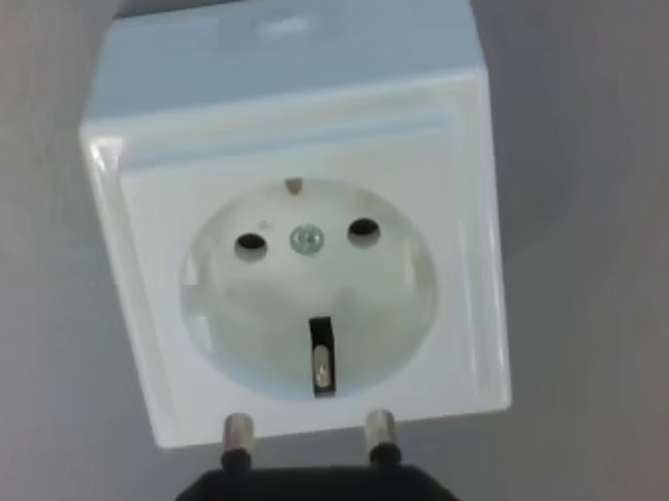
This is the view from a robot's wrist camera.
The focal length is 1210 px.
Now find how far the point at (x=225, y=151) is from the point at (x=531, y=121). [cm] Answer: About 7.3 cm, straight-line.
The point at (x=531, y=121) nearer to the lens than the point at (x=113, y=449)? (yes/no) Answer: yes
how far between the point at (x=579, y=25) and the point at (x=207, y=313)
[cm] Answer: Looks like 8.3 cm.
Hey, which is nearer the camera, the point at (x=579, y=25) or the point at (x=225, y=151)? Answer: The closer one is the point at (x=225, y=151).
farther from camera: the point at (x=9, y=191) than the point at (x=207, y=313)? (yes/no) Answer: yes
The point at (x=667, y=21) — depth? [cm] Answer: I'd estimate 22.0 cm.
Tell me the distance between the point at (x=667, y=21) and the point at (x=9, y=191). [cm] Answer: They're about 12.4 cm apart.
